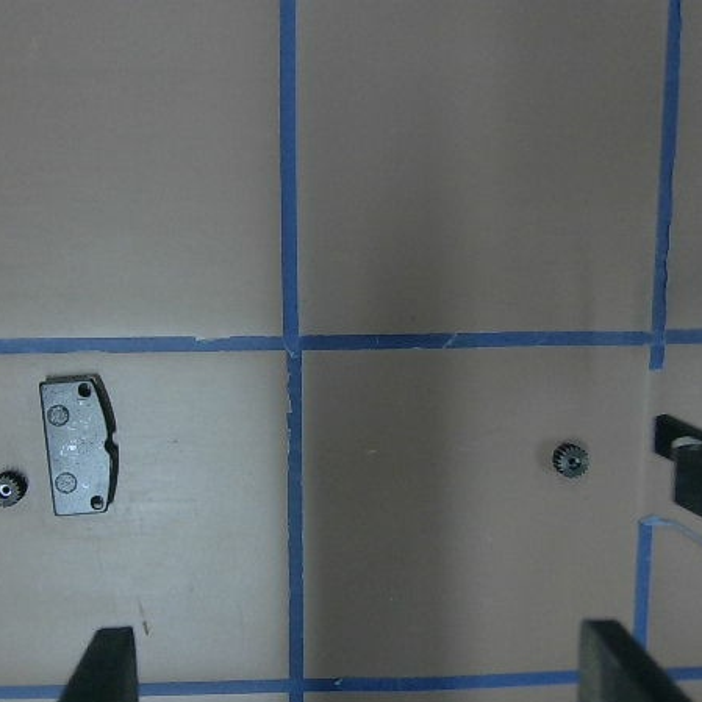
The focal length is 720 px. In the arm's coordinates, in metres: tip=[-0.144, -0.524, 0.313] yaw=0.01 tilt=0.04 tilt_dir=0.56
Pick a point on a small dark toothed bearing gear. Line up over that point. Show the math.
Small dark toothed bearing gear: pixel (8, 485)
Spot straight below the gripper: (301, 421)
Offset right in the image ≈ -0.192 m
Offset up in the image ≈ -0.036 m
Image right, in the arm's axes = (cos(yaw), sin(yaw)) = (cos(0.01), sin(0.01)) = (1.000, 0.010)
Image up, in the arm's axes = (-sin(yaw), cos(yaw)) = (-0.010, 1.000)
Move = offset right × image right + offset up × image up = -0.192 × (1.000, 0.010) + (-0.036) × (-0.010, 1.000) = (-0.192, -0.038) m
Target = tip + move = (-0.144, -0.524) + (-0.192, -0.038) = (-0.336, -0.562) m
Distance to move = √((-0.192)² + (-0.038)²) = 0.196 m
Lined up to begin with (within 0.02 m)? 0.196 ≥ 0.02, so no
